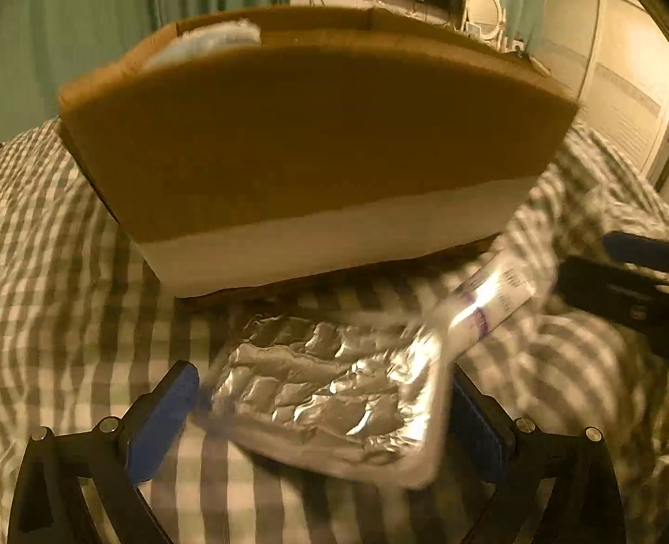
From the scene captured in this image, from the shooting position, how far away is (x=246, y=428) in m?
0.089

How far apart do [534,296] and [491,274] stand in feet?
0.141

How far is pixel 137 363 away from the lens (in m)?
0.100

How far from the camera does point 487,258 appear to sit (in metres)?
0.151

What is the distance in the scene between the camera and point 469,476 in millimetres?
78

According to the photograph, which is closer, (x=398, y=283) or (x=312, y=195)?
(x=312, y=195)

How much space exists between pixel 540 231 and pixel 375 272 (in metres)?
0.151

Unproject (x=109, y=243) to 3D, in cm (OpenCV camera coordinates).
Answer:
(-12.9, -1.8, 12.8)

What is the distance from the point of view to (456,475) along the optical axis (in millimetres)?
79

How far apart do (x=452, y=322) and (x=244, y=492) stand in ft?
0.340

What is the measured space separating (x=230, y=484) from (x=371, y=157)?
0.112m

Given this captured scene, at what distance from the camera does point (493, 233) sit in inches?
5.36

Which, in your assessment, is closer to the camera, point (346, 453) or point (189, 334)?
point (346, 453)

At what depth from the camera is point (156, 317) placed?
0.380 ft

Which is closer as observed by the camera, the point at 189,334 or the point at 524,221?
the point at 189,334

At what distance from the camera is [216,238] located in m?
0.083

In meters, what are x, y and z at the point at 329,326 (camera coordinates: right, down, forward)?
(-0.002, 0.022, 0.116)

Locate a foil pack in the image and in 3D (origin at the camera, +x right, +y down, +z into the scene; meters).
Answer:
(327, 393), at (-0.002, 0.042, 0.094)
